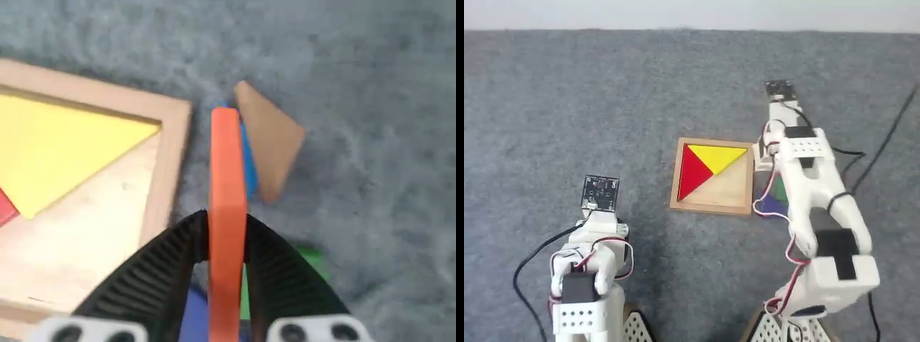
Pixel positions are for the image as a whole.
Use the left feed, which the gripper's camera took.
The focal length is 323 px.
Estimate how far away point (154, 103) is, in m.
0.130
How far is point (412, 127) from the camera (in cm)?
13.9
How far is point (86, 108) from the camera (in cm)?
13.3
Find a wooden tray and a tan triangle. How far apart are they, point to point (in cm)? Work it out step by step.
Wooden tray: at (172, 152), depth ≈ 13.3 cm
Tan triangle: at (274, 139), depth ≈ 13.2 cm
Offset in the image plane ≈ 4.3 cm
Depth offset = 13.3 - 13.2 = 0.1 cm
Total distance = √(offset in the image plane² + depth offset²) = √(4.3² + 0.1²) = 4.3 cm
